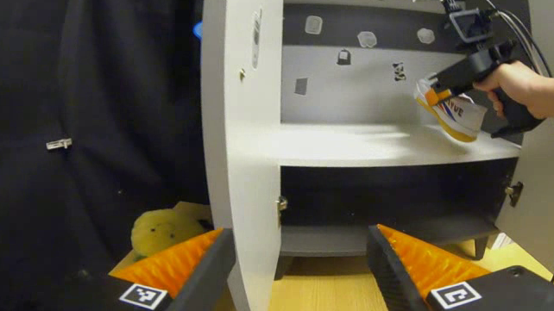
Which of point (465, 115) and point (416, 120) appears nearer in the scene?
point (465, 115)

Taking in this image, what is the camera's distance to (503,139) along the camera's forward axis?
430 millimetres

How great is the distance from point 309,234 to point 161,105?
0.59 m

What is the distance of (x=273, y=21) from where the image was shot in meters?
0.28

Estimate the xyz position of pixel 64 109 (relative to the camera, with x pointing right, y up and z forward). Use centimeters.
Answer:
(-71.8, 12.4, 71.3)

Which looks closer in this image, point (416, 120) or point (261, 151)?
point (261, 151)

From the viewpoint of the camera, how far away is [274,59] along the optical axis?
306mm

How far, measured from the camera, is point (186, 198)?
881mm

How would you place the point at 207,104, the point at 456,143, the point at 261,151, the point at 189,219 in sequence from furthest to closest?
the point at 189,219, the point at 456,143, the point at 261,151, the point at 207,104

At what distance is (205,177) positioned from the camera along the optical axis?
0.85 meters

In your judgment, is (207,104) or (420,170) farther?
(420,170)

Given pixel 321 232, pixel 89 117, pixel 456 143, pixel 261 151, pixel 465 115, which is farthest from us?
pixel 89 117

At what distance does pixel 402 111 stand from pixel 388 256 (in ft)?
1.98

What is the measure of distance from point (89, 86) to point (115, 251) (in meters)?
0.71

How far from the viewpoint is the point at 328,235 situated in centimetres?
51.0

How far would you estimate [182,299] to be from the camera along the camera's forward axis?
0.09m

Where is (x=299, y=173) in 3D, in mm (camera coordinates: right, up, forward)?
(59, -55, 723)

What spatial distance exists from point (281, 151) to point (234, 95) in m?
0.28

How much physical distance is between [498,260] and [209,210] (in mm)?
830

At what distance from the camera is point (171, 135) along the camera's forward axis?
31.79 inches

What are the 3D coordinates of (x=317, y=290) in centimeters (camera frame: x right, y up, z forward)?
(7.3, -32.2, 50.3)

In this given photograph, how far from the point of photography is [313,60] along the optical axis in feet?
2.04

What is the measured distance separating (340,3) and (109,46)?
72.0 cm
